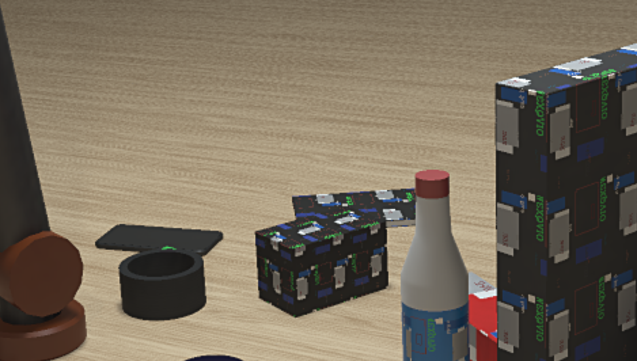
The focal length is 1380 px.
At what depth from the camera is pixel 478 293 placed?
1.416m

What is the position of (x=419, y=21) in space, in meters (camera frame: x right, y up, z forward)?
(0.213, 0.340, 2.962)

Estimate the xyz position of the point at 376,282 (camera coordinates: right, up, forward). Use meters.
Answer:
(0.065, -0.115, 1.562)

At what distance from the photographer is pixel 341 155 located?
2.065 meters

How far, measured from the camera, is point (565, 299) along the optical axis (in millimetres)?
1213

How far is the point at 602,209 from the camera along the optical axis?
1.220 metres

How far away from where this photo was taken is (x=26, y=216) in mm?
1391

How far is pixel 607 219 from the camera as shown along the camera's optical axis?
122.8 centimetres

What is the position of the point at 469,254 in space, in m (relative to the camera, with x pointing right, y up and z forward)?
(0.179, -0.088, 1.664)

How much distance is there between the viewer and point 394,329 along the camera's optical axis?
146.9 centimetres

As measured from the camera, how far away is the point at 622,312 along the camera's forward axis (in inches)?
50.06

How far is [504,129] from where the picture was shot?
3.885ft
